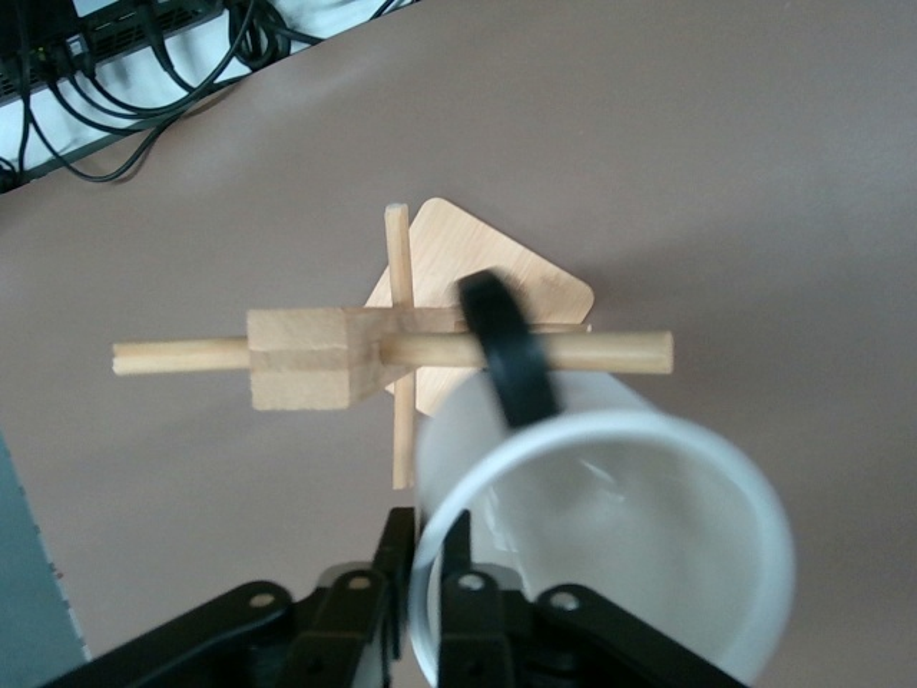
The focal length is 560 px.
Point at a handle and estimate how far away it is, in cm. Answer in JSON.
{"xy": [513, 354], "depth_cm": 13.0}
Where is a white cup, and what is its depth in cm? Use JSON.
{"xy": [616, 498], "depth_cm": 20.6}
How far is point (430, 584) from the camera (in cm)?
14.0
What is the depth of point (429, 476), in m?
0.166
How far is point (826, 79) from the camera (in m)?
0.425
